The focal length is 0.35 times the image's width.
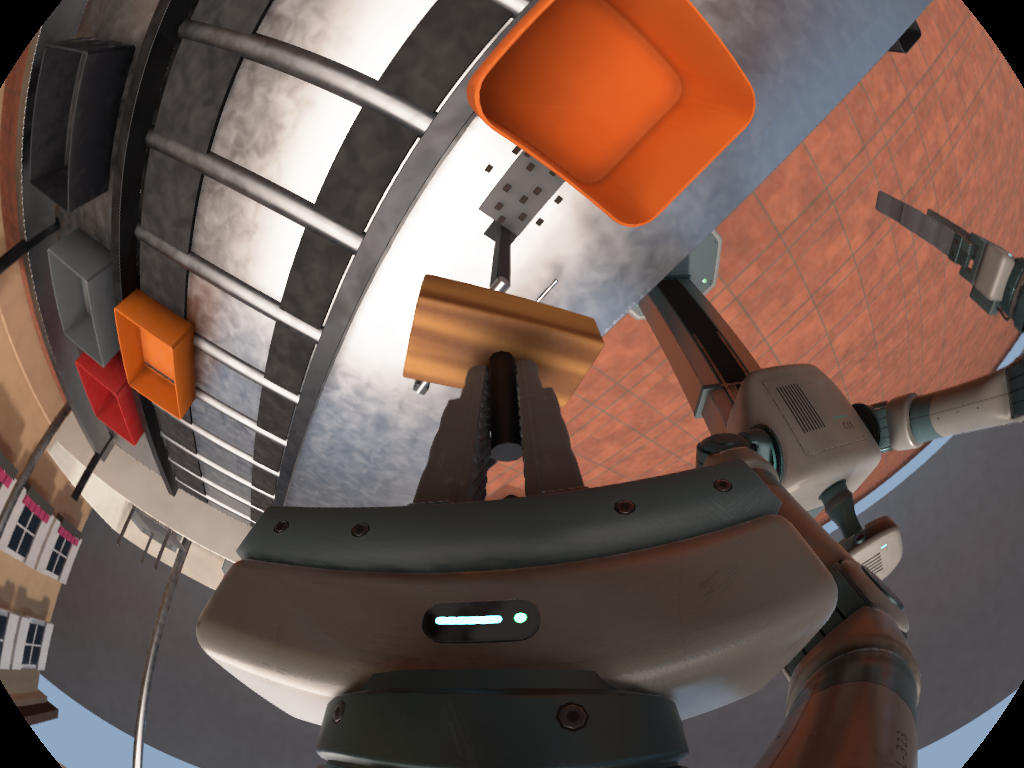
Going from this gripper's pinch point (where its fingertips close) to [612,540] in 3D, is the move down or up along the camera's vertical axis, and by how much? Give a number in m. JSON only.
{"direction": "down", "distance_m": 0.031}

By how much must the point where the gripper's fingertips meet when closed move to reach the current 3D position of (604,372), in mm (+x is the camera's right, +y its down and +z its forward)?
(551, -67, 1851)

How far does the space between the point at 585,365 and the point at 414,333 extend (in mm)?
103

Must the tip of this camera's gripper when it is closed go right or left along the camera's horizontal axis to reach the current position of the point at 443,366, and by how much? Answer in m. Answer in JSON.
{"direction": "left", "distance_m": 0.036}

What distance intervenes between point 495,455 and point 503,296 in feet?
0.30

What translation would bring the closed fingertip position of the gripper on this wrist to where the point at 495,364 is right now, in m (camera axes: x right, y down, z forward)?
(-0.004, -0.009, -0.012)

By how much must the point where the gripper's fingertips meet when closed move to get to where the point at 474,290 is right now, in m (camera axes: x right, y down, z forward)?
(-0.017, -0.051, -0.013)

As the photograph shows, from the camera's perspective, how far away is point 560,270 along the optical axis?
741 mm

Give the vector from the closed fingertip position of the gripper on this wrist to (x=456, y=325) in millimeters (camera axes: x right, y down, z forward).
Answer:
(-25, -30, -20)

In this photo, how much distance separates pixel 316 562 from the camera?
62mm

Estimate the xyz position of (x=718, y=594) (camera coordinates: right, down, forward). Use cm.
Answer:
(3.3, 3.4, 4.4)

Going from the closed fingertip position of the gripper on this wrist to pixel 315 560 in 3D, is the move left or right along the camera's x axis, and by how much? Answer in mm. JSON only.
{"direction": "left", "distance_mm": 38}

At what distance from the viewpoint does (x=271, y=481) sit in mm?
1349

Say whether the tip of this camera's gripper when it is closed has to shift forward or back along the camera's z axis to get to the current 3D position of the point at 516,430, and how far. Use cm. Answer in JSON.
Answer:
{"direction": "back", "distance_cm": 4.4}

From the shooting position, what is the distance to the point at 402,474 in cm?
126.9

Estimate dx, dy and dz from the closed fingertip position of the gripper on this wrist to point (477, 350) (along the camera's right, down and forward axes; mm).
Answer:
(-15, -18, -7)

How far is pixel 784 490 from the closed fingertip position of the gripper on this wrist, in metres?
0.40

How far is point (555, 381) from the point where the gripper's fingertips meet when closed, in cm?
3.5

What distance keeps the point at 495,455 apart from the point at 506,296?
0.09 m

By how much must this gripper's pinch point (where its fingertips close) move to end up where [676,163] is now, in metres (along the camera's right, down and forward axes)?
(0.249, -0.327, 0.212)
